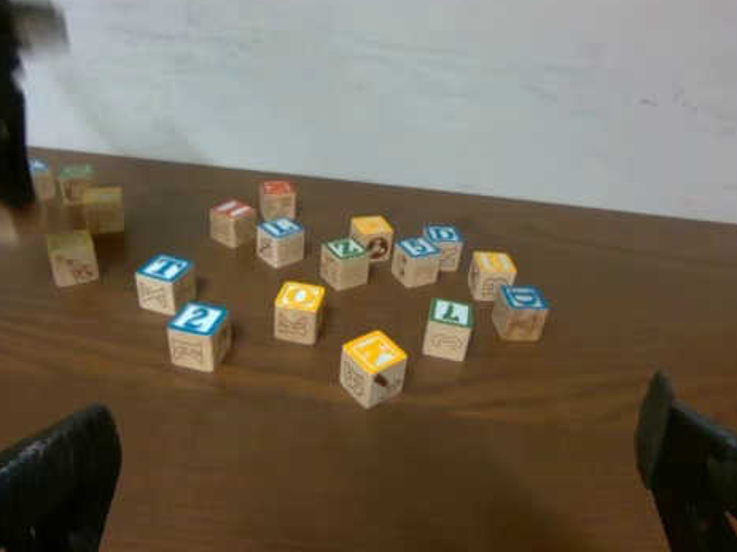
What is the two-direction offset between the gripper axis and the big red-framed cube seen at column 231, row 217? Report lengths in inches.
It's 4.9 in left and 3.1 in down in the gripper's frame.
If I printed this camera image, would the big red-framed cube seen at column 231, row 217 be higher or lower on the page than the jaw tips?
In the camera image, the big red-framed cube seen at column 231, row 217 appears higher than the jaw tips.
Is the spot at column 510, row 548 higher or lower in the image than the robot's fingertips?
In the image, the spot at column 510, row 548 appears lower than the robot's fingertips.
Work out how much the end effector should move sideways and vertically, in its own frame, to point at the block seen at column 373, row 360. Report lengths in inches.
The in-plane displacement from the gripper axis to the block seen at column 373, row 360 amounts to 0.1 in left and 4.3 in down.
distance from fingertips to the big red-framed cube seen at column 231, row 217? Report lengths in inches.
I estimate 15.0 in.
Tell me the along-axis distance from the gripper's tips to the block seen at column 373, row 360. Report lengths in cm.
Estimated 18.6 cm.
